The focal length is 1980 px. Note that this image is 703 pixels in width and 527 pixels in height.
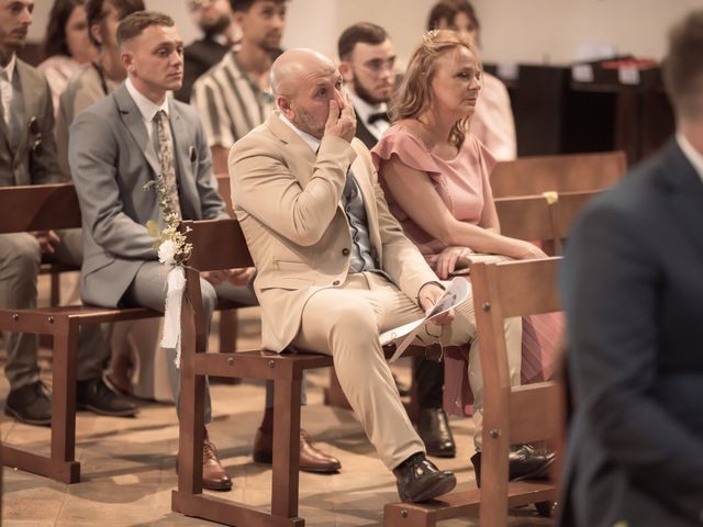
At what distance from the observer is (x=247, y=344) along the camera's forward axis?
968 centimetres

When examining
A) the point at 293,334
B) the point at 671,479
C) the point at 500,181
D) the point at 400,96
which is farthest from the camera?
the point at 500,181

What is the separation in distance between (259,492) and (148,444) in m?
0.96

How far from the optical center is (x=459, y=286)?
590 centimetres

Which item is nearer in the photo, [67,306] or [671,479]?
[671,479]

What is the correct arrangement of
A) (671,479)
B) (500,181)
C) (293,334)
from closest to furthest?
(671,479), (293,334), (500,181)

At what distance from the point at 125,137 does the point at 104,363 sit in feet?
6.18

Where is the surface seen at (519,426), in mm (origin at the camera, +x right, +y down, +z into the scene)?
(430, 419, 5068)

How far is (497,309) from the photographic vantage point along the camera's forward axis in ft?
16.2

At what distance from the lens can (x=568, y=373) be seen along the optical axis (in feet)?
10.2

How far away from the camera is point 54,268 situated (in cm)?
789

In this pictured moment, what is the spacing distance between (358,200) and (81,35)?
10.8 ft

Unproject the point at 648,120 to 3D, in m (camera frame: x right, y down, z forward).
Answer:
(2.06, -0.99, 13.70)

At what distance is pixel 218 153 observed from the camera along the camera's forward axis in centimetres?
865

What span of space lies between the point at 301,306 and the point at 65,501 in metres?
1.02

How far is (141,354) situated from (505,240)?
7.15 feet

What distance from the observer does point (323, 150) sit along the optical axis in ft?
19.3

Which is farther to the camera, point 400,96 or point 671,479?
point 400,96

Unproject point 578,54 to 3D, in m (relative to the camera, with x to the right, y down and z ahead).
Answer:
(1.62, -1.50, 14.14)

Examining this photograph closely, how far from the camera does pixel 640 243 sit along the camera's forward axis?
9.19ft

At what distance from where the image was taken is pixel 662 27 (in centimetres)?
1461

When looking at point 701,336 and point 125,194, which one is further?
point 125,194

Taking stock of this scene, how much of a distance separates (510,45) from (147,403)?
8200 mm
